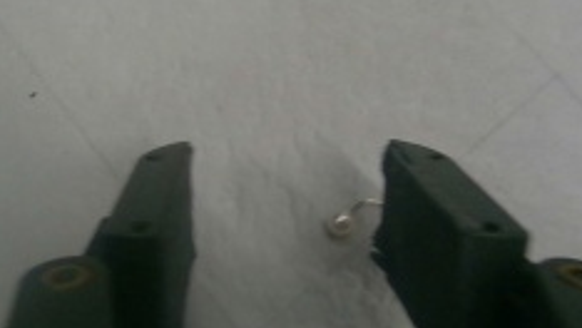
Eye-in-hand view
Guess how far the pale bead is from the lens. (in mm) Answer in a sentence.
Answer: Its depth is about 119 millimetres.
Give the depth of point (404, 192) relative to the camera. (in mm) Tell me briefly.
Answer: Somewhere near 88 millimetres.
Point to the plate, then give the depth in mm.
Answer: There isn't a plate in this view.
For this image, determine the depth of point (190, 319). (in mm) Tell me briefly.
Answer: Roughly 112 millimetres.
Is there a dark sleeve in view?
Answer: No
